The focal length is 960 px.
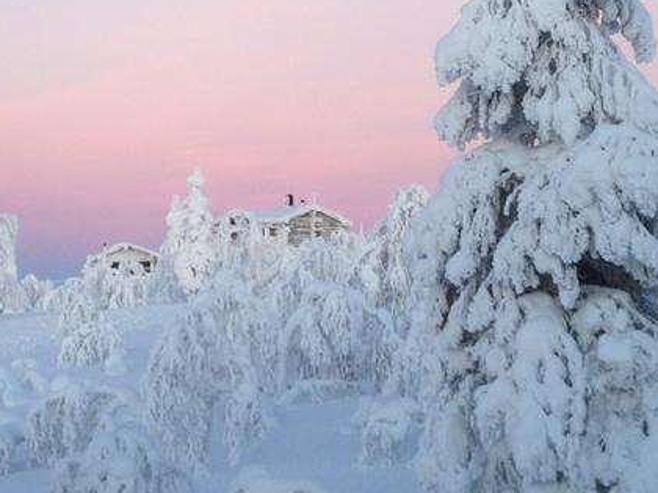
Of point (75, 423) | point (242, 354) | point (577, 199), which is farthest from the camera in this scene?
point (242, 354)

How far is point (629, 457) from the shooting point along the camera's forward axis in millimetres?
10736

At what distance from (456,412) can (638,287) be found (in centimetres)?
257

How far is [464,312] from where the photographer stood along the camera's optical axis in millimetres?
11623

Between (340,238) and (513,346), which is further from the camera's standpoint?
(340,238)

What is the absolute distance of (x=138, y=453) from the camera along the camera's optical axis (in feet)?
42.8

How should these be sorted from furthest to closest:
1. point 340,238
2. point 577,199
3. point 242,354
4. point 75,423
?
point 340,238 > point 242,354 > point 75,423 > point 577,199

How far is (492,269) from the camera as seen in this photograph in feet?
37.4

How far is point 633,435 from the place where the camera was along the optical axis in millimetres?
10785

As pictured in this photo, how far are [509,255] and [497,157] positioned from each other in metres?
1.22

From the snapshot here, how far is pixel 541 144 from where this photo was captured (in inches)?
461

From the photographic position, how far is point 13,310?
2664 inches

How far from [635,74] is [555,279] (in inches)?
99.2

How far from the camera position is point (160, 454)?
13.7 m

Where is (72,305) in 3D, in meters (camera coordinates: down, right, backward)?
(2.84, -12.41, -46.25)

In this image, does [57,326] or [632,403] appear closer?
[632,403]

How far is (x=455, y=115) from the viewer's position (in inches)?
459

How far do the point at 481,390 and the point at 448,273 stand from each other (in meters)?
1.35

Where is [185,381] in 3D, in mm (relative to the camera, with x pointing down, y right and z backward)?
(3133, -3423, -23104)

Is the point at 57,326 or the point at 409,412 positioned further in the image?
the point at 57,326

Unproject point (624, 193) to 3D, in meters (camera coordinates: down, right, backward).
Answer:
(-0.60, 3.10, -10.51)

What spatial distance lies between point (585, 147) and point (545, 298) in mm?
1842

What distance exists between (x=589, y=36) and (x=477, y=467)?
16.9 ft
